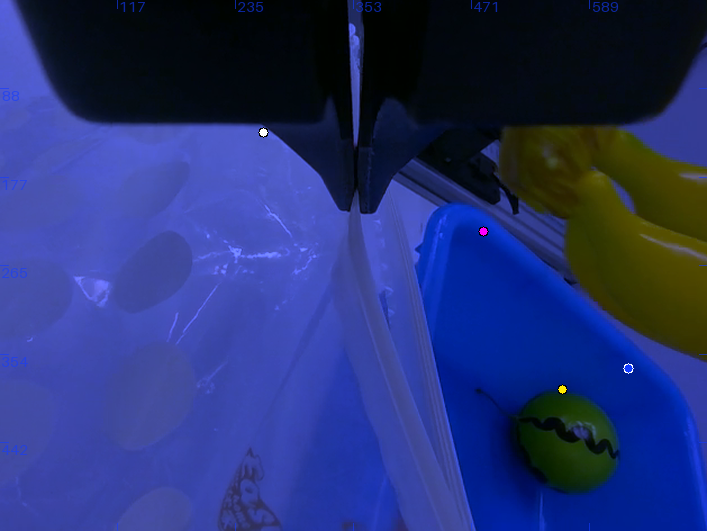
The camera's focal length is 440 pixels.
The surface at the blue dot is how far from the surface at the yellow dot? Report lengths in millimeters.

58

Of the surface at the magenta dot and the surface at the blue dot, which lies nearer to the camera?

surface at the magenta dot

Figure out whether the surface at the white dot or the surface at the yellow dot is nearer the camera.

surface at the white dot

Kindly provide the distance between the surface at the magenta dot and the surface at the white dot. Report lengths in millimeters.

181

